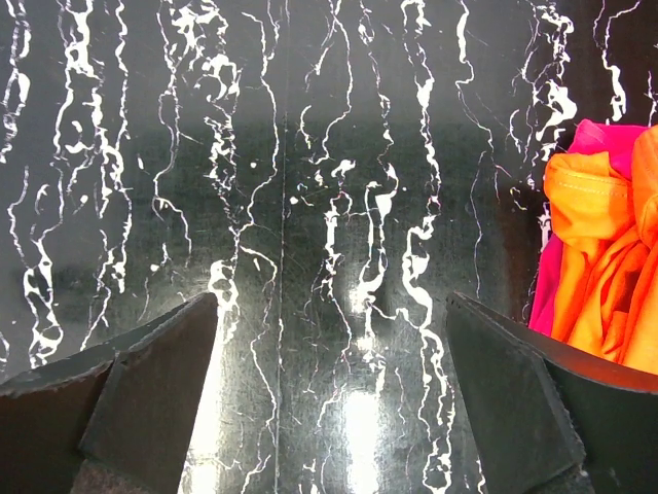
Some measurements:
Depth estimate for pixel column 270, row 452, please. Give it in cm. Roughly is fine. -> That's 34 cm.
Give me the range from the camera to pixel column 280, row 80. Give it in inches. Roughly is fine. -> Estimated at 15 in.
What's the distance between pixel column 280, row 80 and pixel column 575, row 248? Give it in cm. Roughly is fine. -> approx 29 cm
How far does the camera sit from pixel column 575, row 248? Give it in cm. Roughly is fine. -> 31 cm or so.
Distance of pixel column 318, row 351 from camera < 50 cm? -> yes
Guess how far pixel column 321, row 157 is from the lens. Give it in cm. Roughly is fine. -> 36 cm or so.
